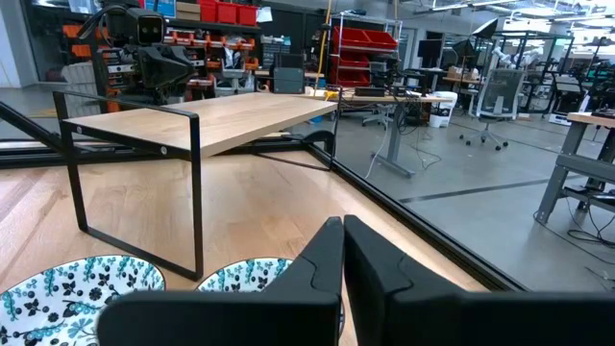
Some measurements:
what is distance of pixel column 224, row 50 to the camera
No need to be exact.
Close to 219 cm.
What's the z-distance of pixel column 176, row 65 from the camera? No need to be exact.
Approximately 47 cm.
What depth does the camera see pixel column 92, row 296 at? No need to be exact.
Pixel column 92, row 296 sits about 27 cm away.
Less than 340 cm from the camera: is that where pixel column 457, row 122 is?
no
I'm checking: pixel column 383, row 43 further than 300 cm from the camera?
yes
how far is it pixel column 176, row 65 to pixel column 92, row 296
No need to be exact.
Somewhere around 34 cm.
